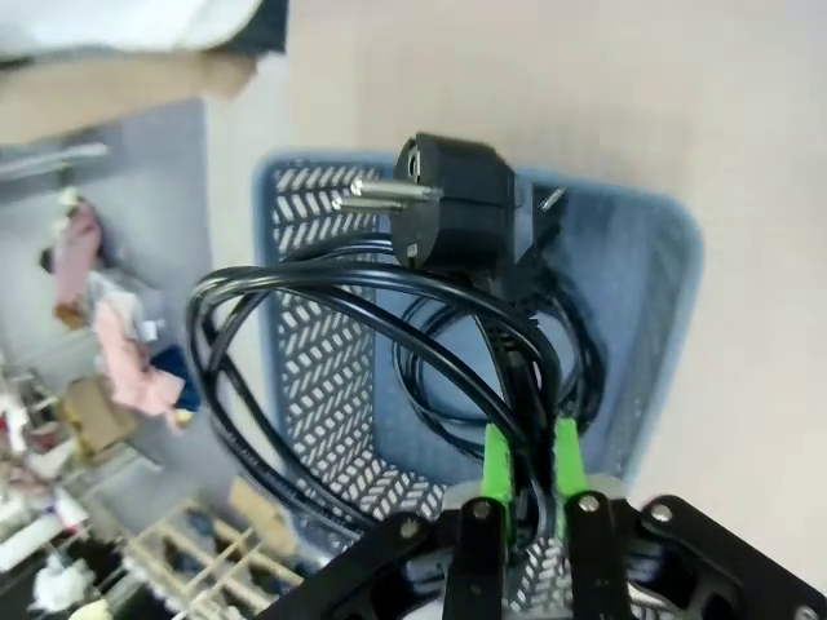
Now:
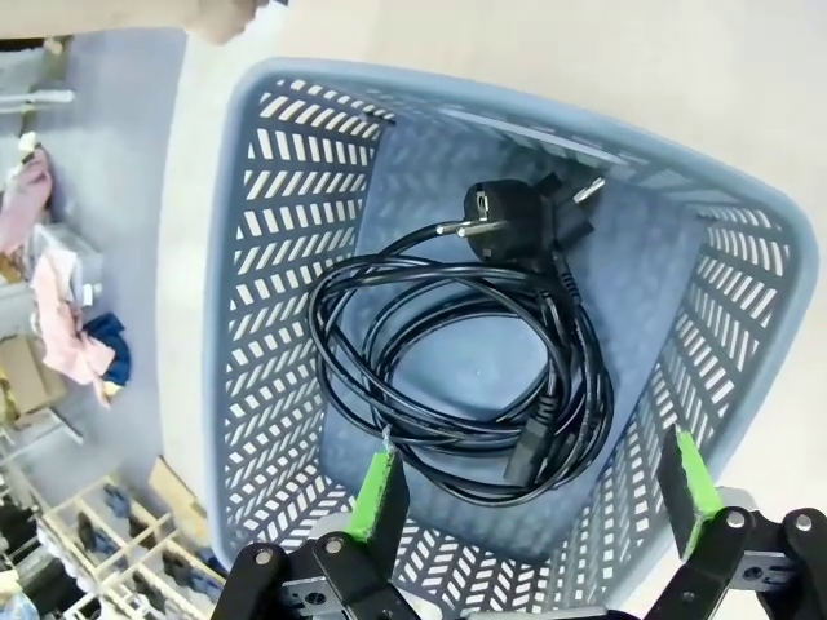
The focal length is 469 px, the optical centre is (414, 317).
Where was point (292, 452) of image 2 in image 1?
[348, 441]
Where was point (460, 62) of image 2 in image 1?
[434, 103]
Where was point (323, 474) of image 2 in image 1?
[379, 457]
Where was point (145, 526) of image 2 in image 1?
[229, 542]
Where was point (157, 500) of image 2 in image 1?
[238, 516]
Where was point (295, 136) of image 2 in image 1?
[308, 196]
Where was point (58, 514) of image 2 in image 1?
[143, 541]
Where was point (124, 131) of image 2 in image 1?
[163, 172]
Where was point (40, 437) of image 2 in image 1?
[118, 470]
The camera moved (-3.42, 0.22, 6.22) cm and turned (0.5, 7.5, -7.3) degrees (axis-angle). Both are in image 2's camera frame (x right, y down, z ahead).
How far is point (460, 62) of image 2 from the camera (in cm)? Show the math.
Same point in image 1: (434, 103)
Lens distortion: too large to triangulate
Estimated depth ≈ 24.9 cm
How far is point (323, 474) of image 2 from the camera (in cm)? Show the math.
Same point in image 1: (379, 457)
Lens distortion: too large to triangulate
Estimated depth ≈ 36.6 cm
